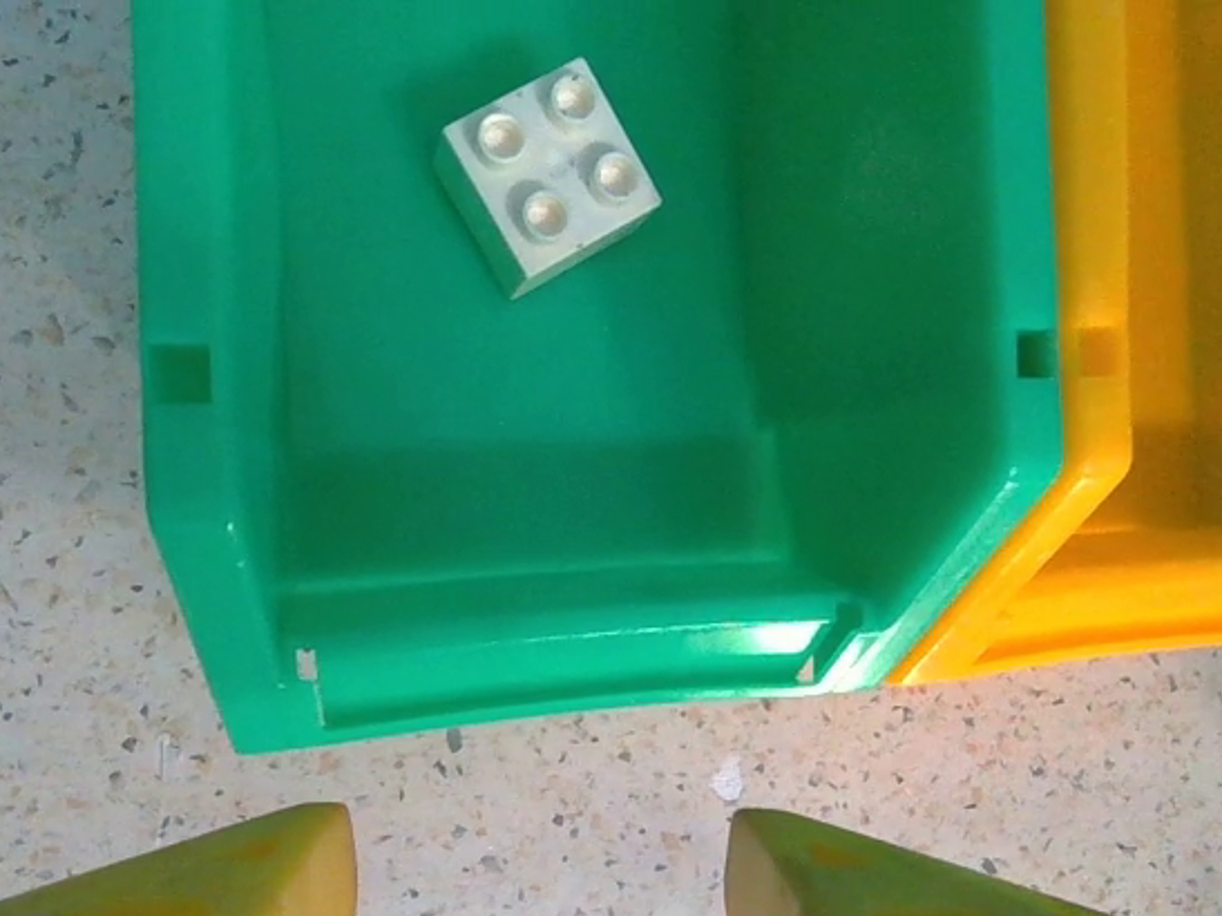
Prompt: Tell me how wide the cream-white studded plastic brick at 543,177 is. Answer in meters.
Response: Approximately 0.035 meters

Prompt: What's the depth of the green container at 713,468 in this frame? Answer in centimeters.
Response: Approximately 19.1 centimeters

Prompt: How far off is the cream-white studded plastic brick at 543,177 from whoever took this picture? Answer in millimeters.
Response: Approximately 163 millimeters

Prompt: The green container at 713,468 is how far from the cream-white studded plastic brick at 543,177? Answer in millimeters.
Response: Approximately 71 millimeters

